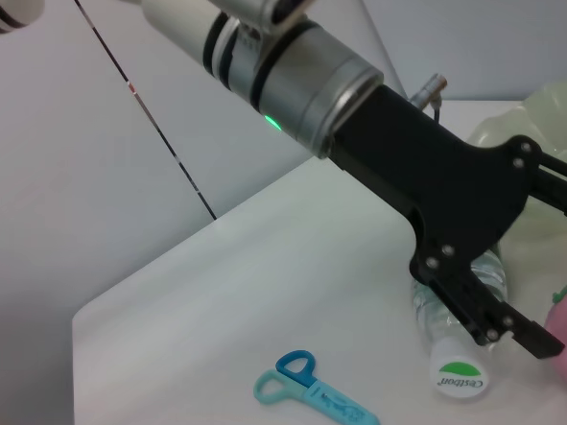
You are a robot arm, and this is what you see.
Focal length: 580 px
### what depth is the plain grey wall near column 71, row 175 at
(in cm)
Close to 79 cm.

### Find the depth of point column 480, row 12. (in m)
About 0.67 m.

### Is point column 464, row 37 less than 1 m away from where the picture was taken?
yes

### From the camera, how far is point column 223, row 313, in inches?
I'd estimate 23 in.

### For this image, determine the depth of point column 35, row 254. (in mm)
About 787 mm.

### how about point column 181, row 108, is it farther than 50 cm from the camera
yes

